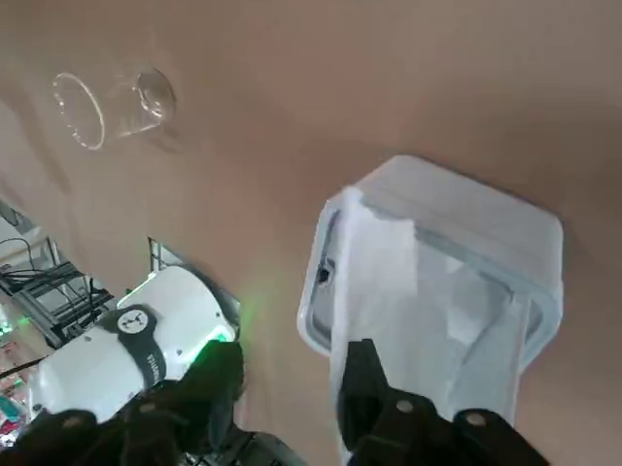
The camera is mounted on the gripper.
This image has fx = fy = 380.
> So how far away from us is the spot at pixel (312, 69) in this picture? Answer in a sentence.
I'd estimate 0.332 metres.
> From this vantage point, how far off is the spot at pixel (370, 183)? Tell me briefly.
Maybe 0.252 metres.
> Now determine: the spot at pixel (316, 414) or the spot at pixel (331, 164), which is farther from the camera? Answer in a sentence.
The spot at pixel (316, 414) is further.
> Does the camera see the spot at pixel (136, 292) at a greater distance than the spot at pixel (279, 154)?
Yes
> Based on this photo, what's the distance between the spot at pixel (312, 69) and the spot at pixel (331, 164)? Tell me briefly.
Around 0.087 metres.
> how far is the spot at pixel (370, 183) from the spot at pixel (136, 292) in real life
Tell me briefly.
Somewhere around 0.442 metres.
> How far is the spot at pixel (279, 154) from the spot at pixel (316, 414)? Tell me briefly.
About 0.413 metres apart.
